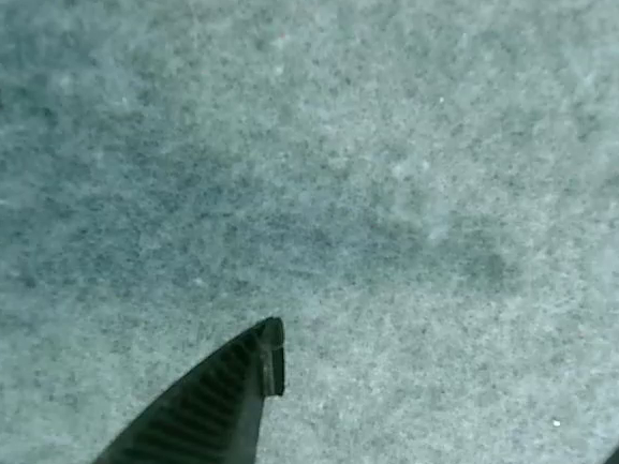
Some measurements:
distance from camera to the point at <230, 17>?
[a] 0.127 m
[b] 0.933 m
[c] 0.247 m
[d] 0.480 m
a
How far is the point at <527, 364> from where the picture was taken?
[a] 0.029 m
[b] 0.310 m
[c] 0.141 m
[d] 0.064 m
c
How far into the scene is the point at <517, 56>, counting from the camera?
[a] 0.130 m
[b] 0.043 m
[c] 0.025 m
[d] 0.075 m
a
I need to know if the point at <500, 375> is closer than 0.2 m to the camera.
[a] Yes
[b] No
a
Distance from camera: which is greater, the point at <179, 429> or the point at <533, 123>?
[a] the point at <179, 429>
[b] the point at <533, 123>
b
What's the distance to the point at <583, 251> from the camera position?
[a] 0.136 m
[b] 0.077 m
a
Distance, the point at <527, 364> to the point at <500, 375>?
0.009 m
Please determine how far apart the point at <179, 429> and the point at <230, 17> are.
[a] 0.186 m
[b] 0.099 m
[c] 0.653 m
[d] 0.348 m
b
